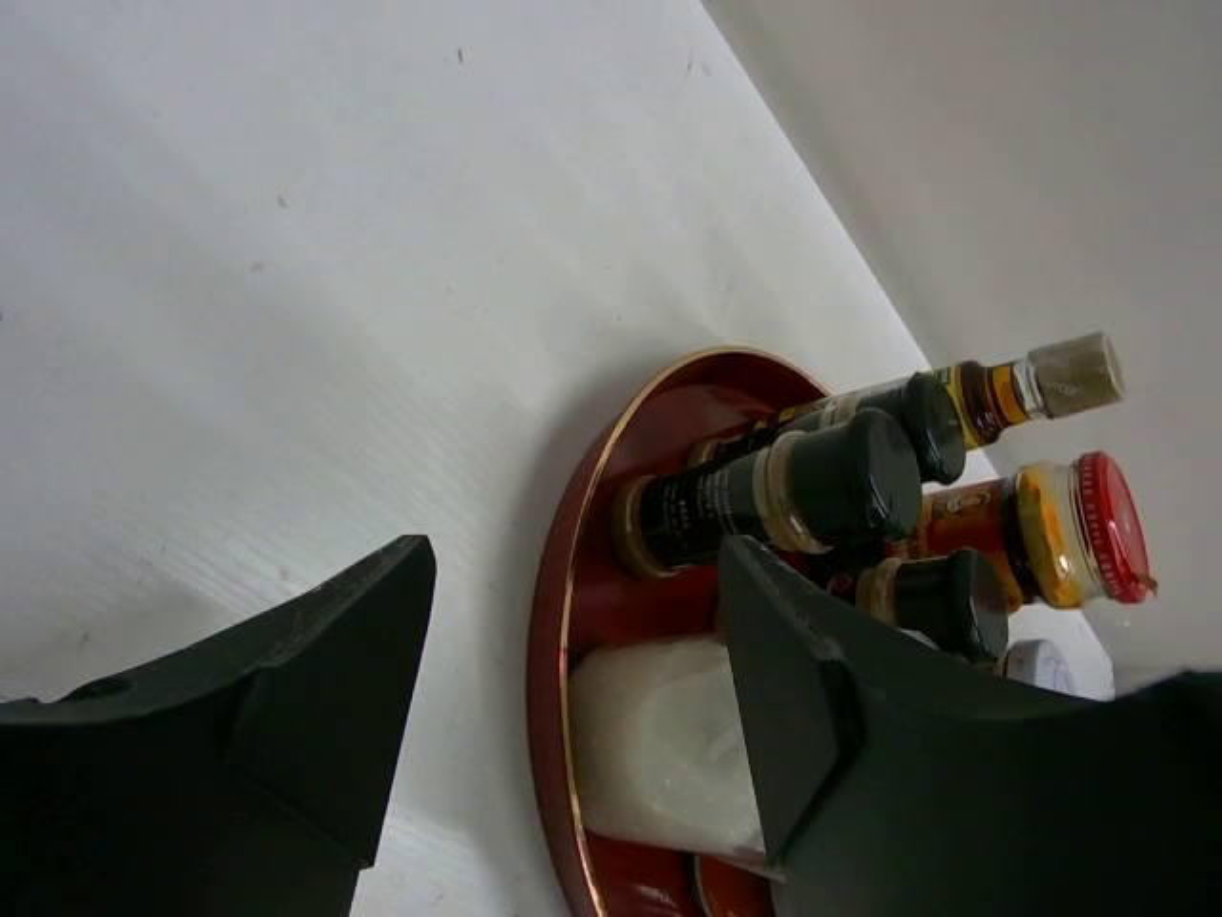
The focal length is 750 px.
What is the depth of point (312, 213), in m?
0.23
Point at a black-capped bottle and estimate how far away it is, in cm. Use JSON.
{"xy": [764, 501], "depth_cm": 23.6}
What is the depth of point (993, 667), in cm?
25.3
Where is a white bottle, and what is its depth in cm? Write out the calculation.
Pixel: (659, 744)
Edge pixels: (645, 645), (674, 849)
Size in pixels = √((674 − 645)² + (849 − 645)²) = 206 px
Actual size ≈ 6.0 cm
Depth = focal length × actual size / size in pixels = 750 × 6.0 / 206 = 21.8 cm
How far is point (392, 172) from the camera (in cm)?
25.1
